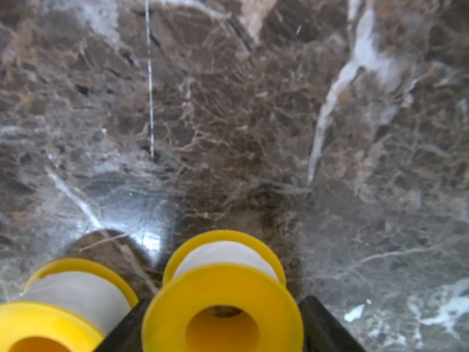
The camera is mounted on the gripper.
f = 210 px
Input: Should the end effector go left or right so it's aligned with the yellow spool at (174, 329)? Reply in plain English.
Output: Aligning the TCP with the yellow spool at (174, 329) requires a shift to the left.
